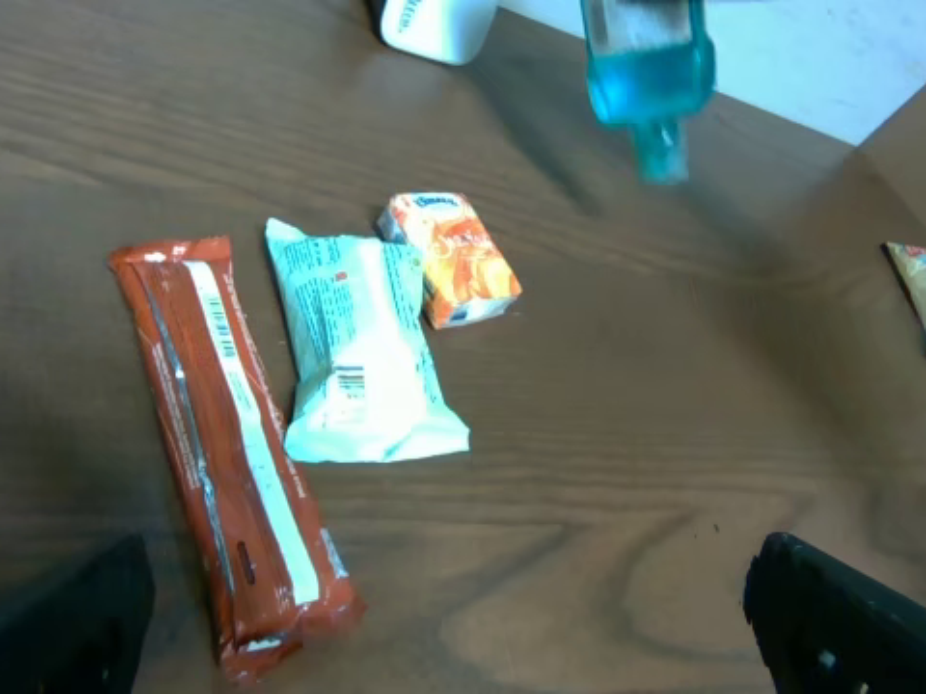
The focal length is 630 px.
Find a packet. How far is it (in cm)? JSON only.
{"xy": [375, 417], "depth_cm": 24.9}
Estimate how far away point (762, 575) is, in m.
0.091
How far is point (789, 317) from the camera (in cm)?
53.9
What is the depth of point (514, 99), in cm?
52.4
